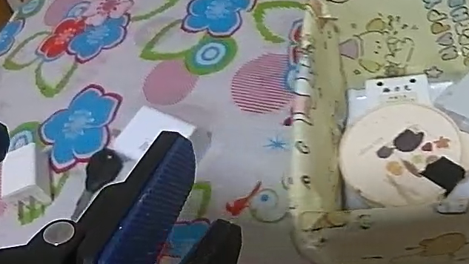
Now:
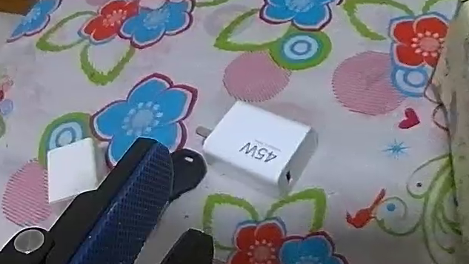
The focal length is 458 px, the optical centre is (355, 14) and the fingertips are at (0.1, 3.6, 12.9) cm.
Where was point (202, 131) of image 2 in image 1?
[115, 133]
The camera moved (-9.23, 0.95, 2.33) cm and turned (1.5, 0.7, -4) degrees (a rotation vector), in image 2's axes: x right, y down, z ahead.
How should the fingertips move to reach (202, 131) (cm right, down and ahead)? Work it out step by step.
Match in image 1: (115, 133)
Lens distortion: too large to triangulate
Depth by eye ≈ 27.9 cm
Right of the camera ≈ -9.9 cm
Down from the camera ≈ 7.6 cm
From the fingertips = (right, down, depth) - fingertips = (-9.9, 7.6, 27.9) - (0.1, 3.6, 12.9) = (-10.0, 4.0, 15.0) cm
Is that point where the fingertips would close? no
